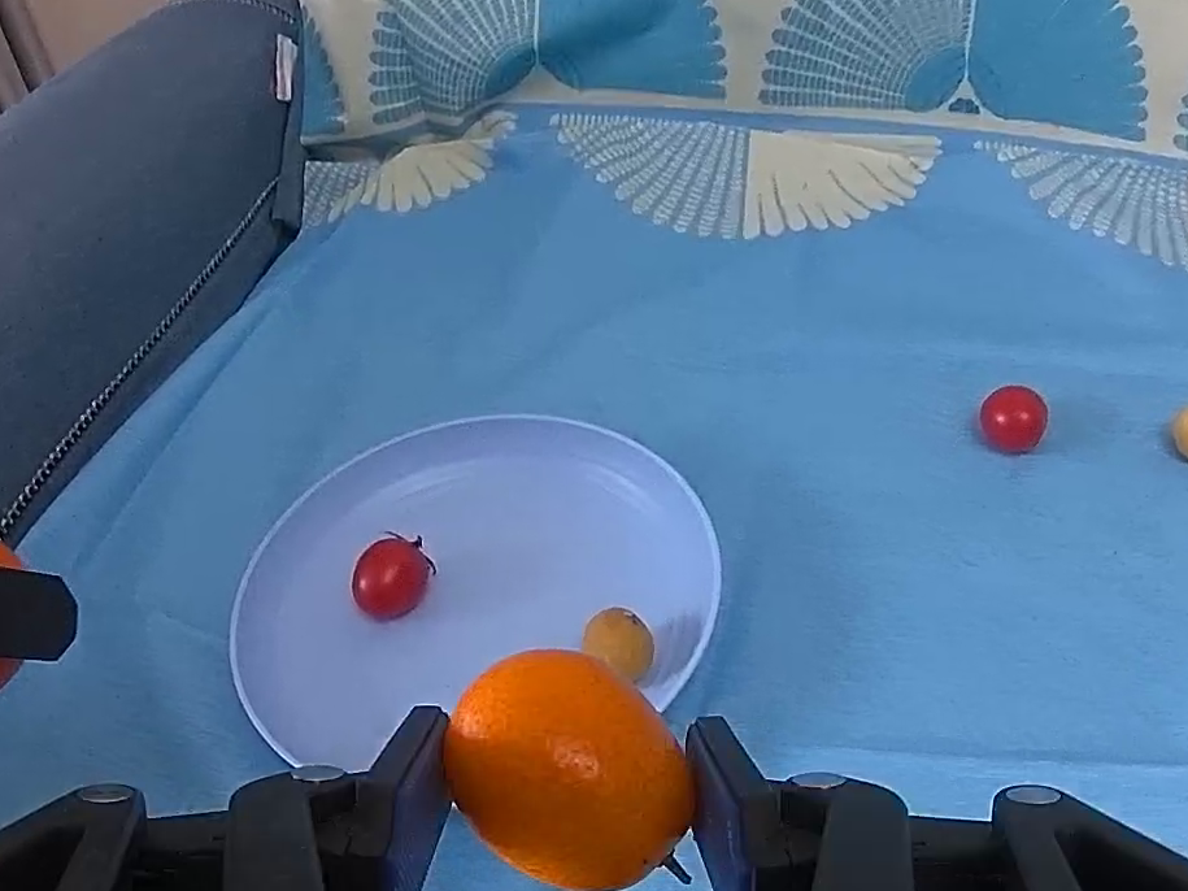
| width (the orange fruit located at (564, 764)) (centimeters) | 3.5 |
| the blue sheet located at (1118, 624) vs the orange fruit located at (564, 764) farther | blue sheet |
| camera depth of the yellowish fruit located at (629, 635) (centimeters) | 34.9 |
